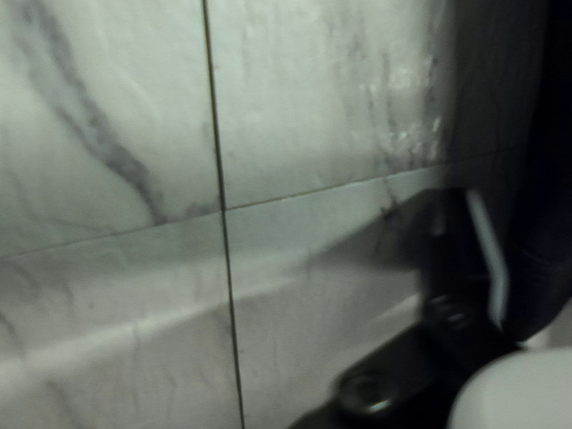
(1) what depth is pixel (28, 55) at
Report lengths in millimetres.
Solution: 100
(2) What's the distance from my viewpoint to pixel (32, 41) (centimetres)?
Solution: 9.9
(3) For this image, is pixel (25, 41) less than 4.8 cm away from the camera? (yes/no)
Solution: no
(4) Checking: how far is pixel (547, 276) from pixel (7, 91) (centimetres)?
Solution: 12.1
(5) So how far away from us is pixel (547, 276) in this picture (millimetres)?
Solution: 142
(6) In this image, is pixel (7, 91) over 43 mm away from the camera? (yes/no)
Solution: yes
